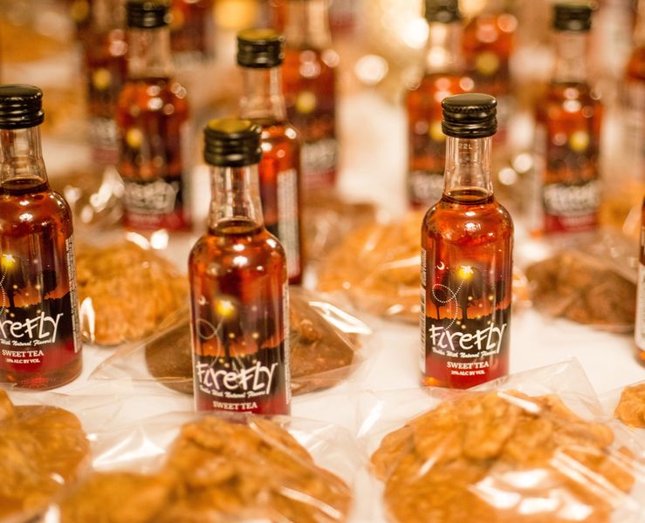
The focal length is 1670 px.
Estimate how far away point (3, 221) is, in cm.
62.6
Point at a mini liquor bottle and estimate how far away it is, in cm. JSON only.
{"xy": [465, 258], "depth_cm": 62.5}
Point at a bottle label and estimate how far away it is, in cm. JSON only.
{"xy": [155, 173], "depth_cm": 76.9}
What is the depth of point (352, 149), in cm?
94.6
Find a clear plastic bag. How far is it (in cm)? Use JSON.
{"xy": [308, 347], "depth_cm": 66.6}
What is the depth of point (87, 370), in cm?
67.3
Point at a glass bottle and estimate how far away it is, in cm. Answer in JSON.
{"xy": [238, 287], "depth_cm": 59.5}
